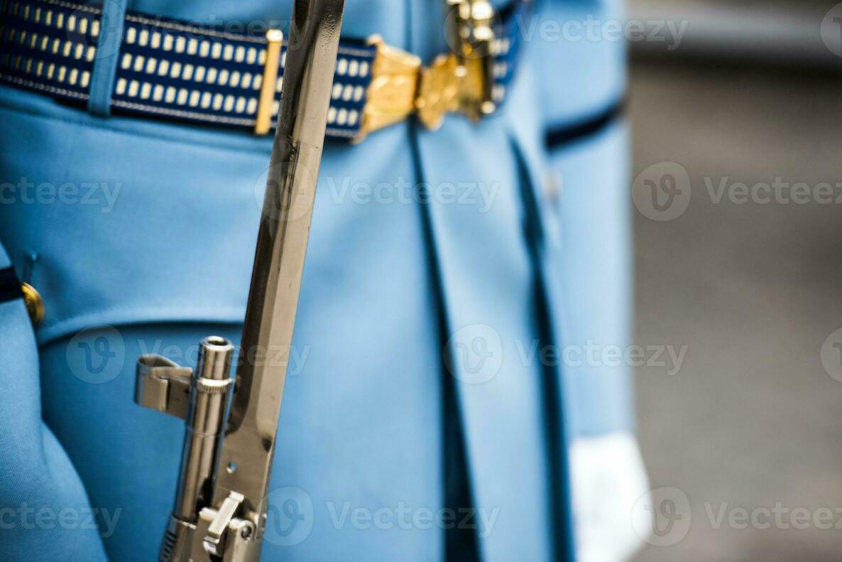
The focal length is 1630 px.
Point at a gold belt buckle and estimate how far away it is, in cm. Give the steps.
Location: (423, 89)
Endpoints: (366, 94), (490, 82)
Apparent span = √((490 − 366)² + (94 − 82)²) = 125 px
Physical span ≈ 5.8 cm
Distance from the camera = focal length × physical span / apparent span = 1630 × 5.8 / 125 = 75.6 cm
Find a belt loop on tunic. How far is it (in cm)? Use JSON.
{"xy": [109, 39], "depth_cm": 67.9}
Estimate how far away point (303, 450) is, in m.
0.73
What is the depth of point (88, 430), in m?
0.70
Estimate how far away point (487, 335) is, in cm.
80.3
